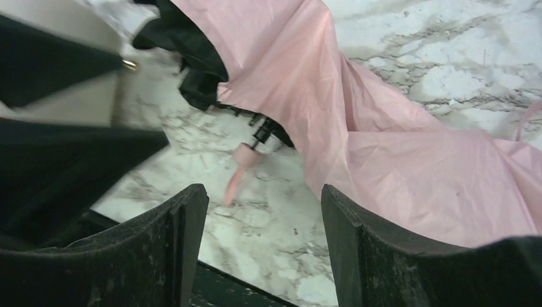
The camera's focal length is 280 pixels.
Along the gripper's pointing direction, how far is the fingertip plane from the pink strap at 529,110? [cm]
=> Approximately 16.0 centimetres.
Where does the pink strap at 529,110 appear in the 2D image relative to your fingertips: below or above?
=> Above.
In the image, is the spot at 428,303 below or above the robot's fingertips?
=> Below.
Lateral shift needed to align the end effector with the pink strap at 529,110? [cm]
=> 30.1 centimetres right.
